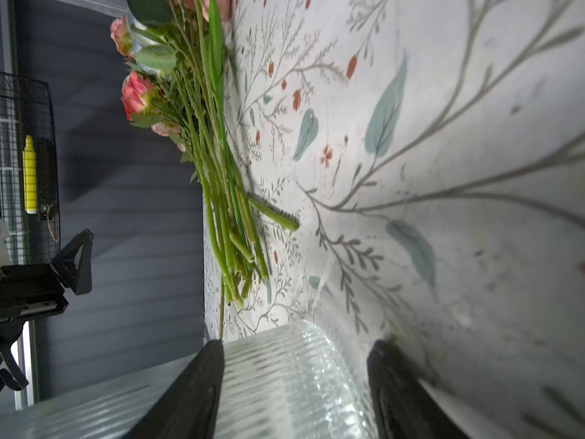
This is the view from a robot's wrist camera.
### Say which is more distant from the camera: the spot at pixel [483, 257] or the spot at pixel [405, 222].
the spot at pixel [405, 222]

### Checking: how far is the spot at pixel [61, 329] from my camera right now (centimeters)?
58.9 centimeters

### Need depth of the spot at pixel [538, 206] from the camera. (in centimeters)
5.1 centimeters

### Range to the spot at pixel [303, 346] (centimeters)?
13.2 centimeters

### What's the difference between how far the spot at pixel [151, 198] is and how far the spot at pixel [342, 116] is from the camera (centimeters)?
53.3 centimeters

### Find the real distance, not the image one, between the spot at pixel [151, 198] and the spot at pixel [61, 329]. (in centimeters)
34.5 centimeters

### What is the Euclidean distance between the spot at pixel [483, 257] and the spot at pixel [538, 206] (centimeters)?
1.6 centimeters

